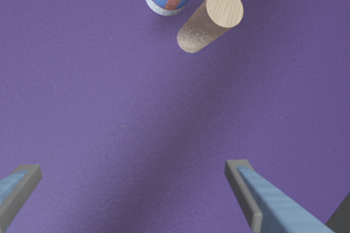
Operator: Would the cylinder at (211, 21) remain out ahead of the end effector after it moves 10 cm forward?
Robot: yes
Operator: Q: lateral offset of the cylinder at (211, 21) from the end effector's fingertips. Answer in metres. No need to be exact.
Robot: 0.06 right
